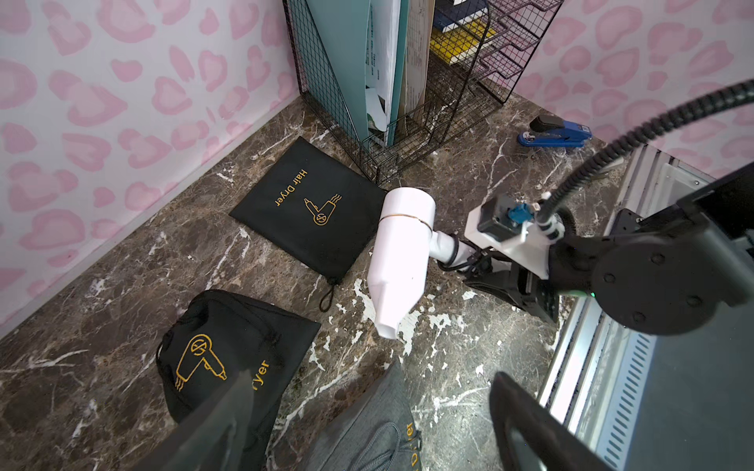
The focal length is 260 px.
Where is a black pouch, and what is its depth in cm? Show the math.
Position in the image: (312, 205)
Opposite edges: (265, 174), (366, 243)
Span in pixels = sqrt((366 - 265)^2 + (243 - 174)^2) = 122 px
Physical span ≈ 24.3 cm
Distance from the camera = focal length * physical span / span in pixels = 260 * 24.3 / 122 = 51.8 cm
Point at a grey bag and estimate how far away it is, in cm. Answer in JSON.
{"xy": [370, 439], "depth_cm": 30.5}
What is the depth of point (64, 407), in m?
0.374
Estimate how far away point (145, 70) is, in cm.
40.4
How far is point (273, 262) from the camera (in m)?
0.473
